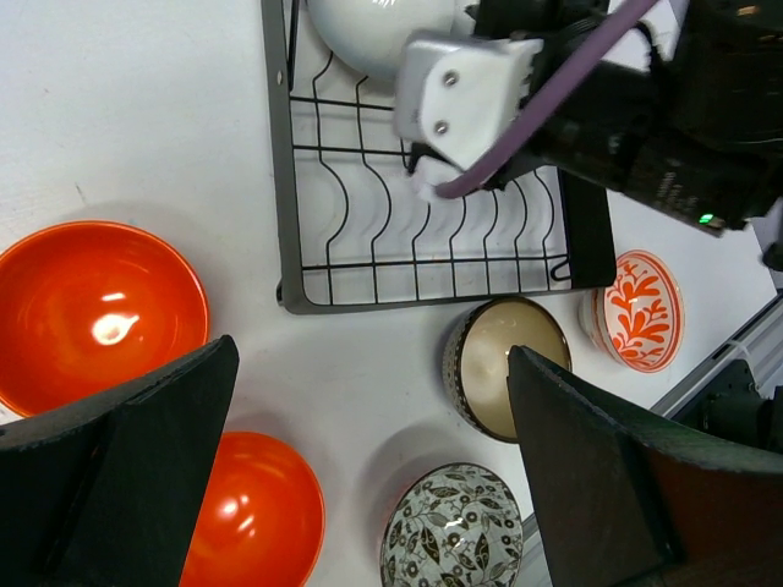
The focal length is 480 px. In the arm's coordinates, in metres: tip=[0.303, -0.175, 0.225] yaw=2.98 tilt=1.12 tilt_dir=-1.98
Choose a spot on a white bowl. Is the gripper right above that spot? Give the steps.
White bowl: pixel (365, 31)
Spot straight below the gripper: (249, 370)
Error right in the picture ≈ 0.056 m
Error up in the picture ≈ 0.246 m
Picture right, in the arm's axes = (cos(yaw), sin(yaw)) = (cos(2.98), sin(2.98)) = (-0.987, 0.161)
Picture up, in the arm's axes = (-sin(yaw), cos(yaw)) = (-0.161, -0.987)
Move = error right × picture right + error up × picture up = 0.056 × (-0.987, 0.161) + 0.246 × (-0.161, -0.987) = (-0.095, -0.234) m
Goal = tip + move = (0.303, -0.175) + (-0.095, -0.234) = (0.208, -0.409) m
Distance to move = √((-0.095)² + (-0.234)²) = 0.253 m
Lined up (within 0.02 m)? 0.253 ≥ 0.02, so no
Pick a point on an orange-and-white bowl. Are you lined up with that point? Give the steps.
Orange-and-white bowl: pixel (631, 318)
Spot straight below the gripper: (249, 370)
Error right in the picture ≈ 0.378 m
Error up in the picture ≈ 0.061 m
Picture right, in the arm's axes = (cos(yaw), sin(yaw)) = (cos(2.98), sin(2.98)) = (-0.987, 0.161)
Picture up, in the arm's axes = (-sin(yaw), cos(yaw)) = (-0.161, -0.987)
Move = error right × picture right + error up × picture up = 0.378 × (-0.987, 0.161) + 0.061 × (-0.161, -0.987) = (-0.383, 0.001) m
Goal = tip + move = (0.303, -0.175) + (-0.383, 0.001) = (-0.080, -0.174) m
Distance to move = √((-0.383)² + 0.001²) = 0.383 m
Lined up (within 0.02 m)? 0.383 ≥ 0.02, so no
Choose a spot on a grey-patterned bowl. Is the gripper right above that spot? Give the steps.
Grey-patterned bowl: pixel (453, 535)
Spot straight below the gripper: (249, 370)
Error right in the picture ≈ 0.164 m
Error up in the picture ≈ -0.126 m
Picture right, in the arm's axes = (cos(yaw), sin(yaw)) = (cos(2.98), sin(2.98)) = (-0.987, 0.161)
Picture up, in the arm's axes = (-sin(yaw), cos(yaw)) = (-0.161, -0.987)
Move = error right × picture right + error up × picture up = 0.164 × (-0.987, 0.161) + (-0.126) × (-0.161, -0.987) = (-0.142, 0.151) m
Goal = tip + move = (0.303, -0.175) + (-0.142, 0.151) = (0.161, -0.024) m
Distance to move = √((-0.142)² + 0.151²) = 0.207 m
Lined up (within 0.02 m)? 0.207 ≥ 0.02, so no
